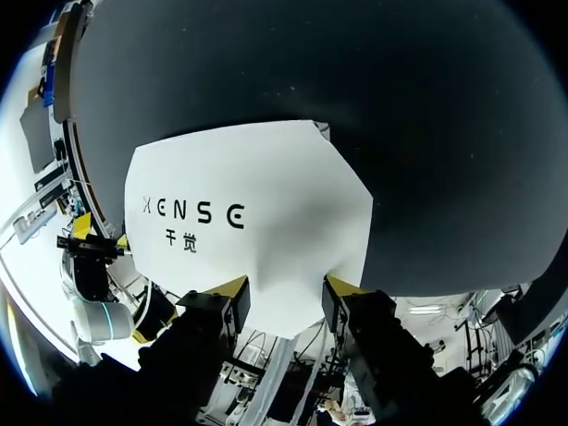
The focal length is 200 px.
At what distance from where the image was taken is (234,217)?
125 mm

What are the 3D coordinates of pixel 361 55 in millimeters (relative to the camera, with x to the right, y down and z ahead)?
(53, -110, 95)

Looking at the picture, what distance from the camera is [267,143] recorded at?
11.3 centimetres

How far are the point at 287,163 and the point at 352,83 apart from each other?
7.8cm

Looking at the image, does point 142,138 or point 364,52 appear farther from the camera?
point 142,138

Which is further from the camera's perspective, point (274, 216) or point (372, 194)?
point (372, 194)

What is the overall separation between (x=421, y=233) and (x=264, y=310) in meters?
0.15

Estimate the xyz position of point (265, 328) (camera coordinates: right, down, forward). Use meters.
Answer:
(-0.014, 0.087, 0.128)

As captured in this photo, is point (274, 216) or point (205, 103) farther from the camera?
point (205, 103)

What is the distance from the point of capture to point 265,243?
0.12m

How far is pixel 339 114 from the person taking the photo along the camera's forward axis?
4.90 inches

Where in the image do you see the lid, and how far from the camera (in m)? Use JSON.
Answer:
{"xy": [240, 211], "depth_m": 0.123}

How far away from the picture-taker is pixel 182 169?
139mm

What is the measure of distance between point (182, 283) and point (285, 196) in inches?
4.90

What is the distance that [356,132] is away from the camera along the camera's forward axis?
0.416ft

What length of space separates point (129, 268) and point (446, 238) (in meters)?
3.97

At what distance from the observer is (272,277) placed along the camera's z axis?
12.1cm

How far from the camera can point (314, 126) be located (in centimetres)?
10.3
